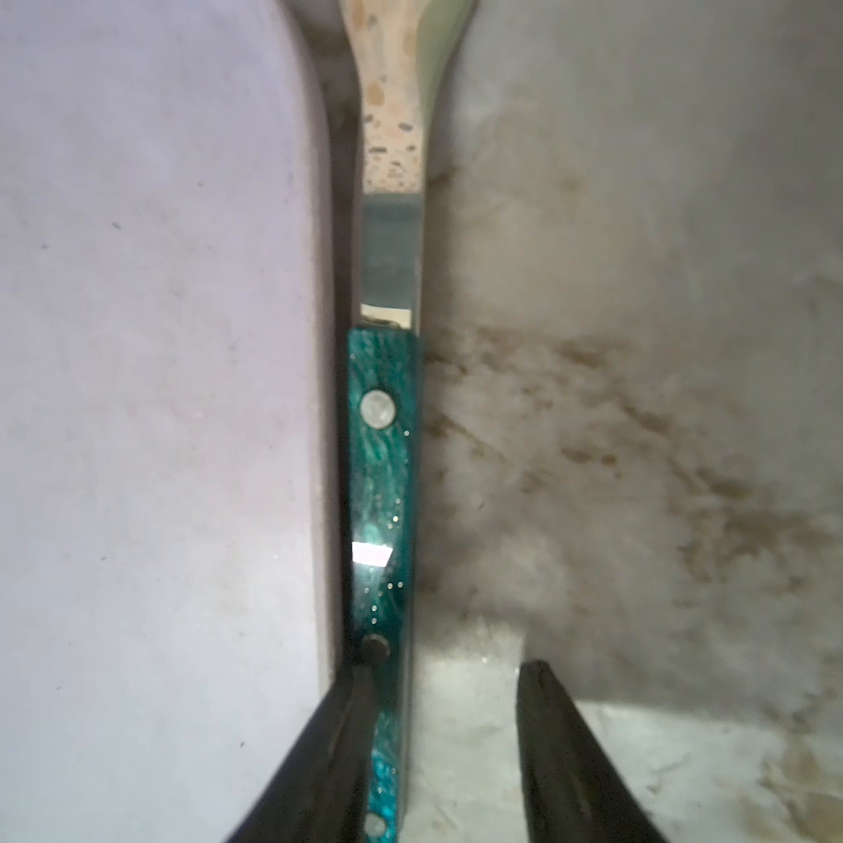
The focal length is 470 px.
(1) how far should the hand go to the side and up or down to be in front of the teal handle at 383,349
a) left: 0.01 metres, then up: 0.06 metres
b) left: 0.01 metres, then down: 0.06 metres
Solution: a
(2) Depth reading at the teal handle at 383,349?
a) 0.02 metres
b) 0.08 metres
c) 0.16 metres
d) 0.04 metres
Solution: b
